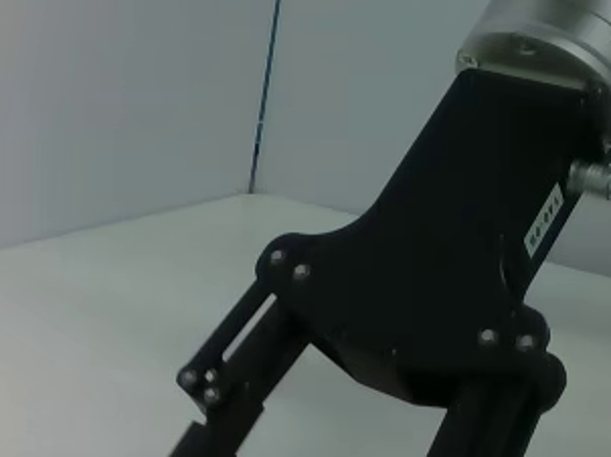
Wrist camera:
[request] Find the distance between the point at column 209, row 241 and the camera. Report lengths in centimeters.
[reply] About 80.7 centimeters
[request] Find the depth of the point at column 31, row 162. Report lengths in centimeters.
[reply] About 72.0 centimeters
[request] How far into the scene is the point at column 599, row 362, counting from the camera, in centimeters?
[reply] About 68.5 centimeters
[request] Work out how far the point at column 353, row 187 is from the point at column 31, row 162. Report lengths in centimeters.
[reply] About 31.2 centimeters
[request] closer one? the point at column 177, row 393 / the point at column 116, row 27
[reply] The point at column 177, row 393
[request] Say whether the point at column 353, row 187 sits closer to the lens than the point at column 166, row 81 does. True or false?
[reply] False
